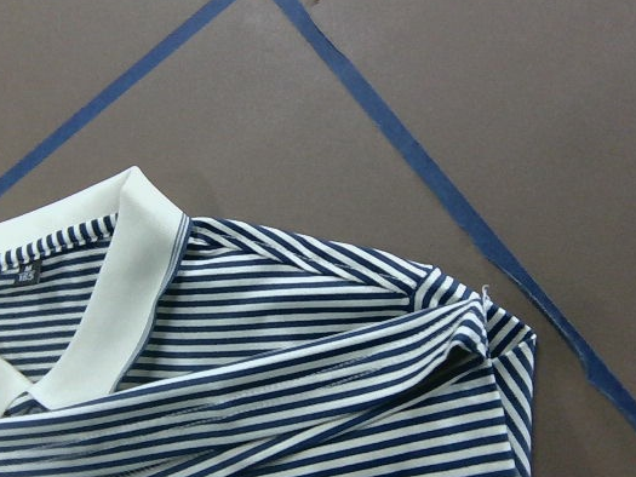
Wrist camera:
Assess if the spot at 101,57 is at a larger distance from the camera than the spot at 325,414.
Yes
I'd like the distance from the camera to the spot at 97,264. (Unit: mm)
289 millimetres
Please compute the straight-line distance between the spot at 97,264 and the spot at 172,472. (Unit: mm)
112 millimetres
